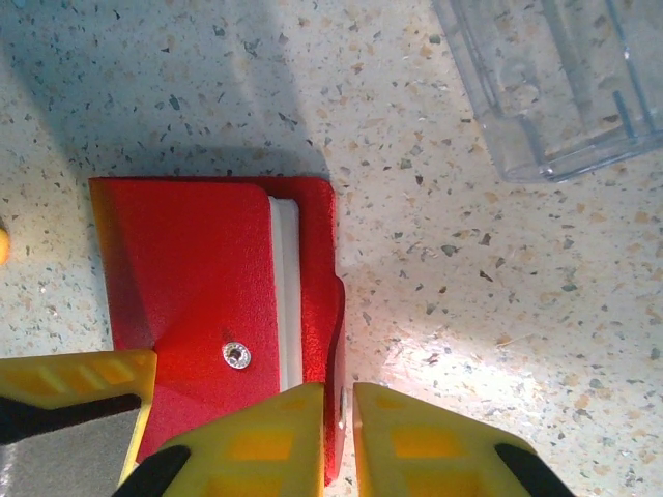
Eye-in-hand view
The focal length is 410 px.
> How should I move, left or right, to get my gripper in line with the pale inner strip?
left
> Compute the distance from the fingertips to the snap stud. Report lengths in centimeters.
4.5 cm
